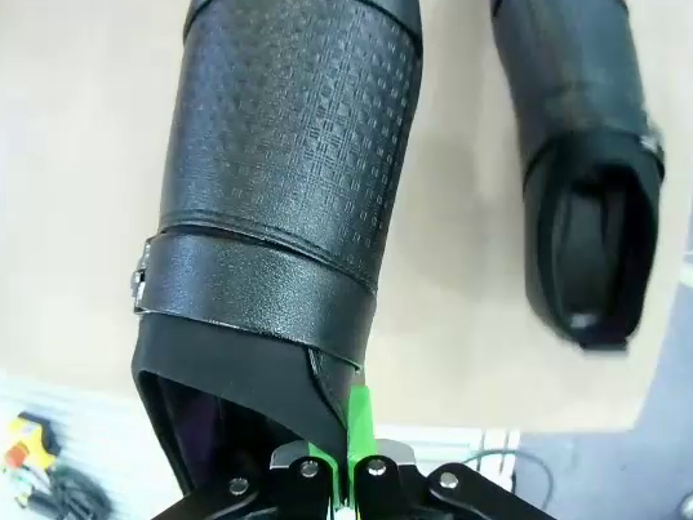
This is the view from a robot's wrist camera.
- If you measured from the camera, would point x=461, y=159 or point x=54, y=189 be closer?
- Point x=461, y=159, it seems.
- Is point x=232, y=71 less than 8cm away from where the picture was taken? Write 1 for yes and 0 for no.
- 0
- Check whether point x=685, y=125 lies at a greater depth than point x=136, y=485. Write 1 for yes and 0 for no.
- 0
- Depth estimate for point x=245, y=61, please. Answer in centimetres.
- Approximately 11.4cm.
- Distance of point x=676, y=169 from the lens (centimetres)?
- Somewhere near 26.1cm.
